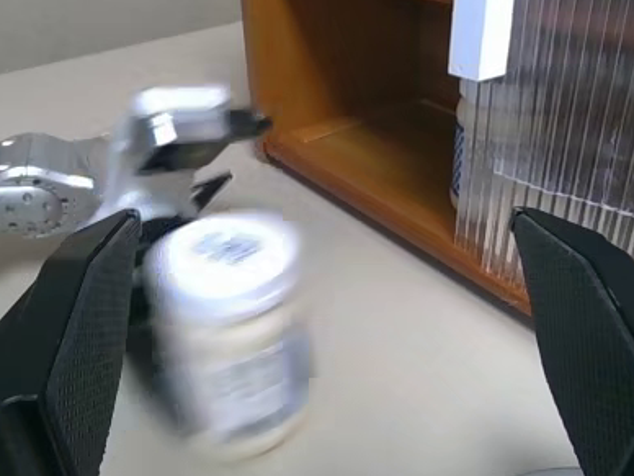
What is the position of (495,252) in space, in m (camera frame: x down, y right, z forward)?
(0.007, 0.095, 0.352)

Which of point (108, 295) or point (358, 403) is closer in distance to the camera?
point (108, 295)

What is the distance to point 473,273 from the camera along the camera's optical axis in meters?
0.364

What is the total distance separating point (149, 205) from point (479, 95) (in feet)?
0.556

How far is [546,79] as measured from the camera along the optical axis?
0.287 metres

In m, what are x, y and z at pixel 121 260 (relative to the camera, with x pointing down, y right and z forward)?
(0.003, -0.030, 0.098)

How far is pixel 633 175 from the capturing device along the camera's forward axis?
0.895 ft

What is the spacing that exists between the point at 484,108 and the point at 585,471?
0.846ft

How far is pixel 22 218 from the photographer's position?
344mm

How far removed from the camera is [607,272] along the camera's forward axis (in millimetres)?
86

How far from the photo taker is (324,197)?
46.7cm

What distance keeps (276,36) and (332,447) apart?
0.287m

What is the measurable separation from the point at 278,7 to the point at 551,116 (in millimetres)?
228

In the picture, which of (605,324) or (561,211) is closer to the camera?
(605,324)

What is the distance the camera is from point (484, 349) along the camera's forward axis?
0.343 m

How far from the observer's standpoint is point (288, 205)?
46.1cm

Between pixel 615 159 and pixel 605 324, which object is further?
pixel 615 159

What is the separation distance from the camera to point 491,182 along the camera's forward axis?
1.099 feet

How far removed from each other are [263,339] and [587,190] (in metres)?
0.157

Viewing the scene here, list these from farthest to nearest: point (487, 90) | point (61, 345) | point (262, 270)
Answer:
point (487, 90) → point (262, 270) → point (61, 345)

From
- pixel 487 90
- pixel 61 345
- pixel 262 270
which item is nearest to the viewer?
pixel 61 345

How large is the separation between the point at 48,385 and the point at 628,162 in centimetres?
26.2

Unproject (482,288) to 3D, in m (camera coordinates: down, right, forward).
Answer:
(0.029, 0.095, 0.381)
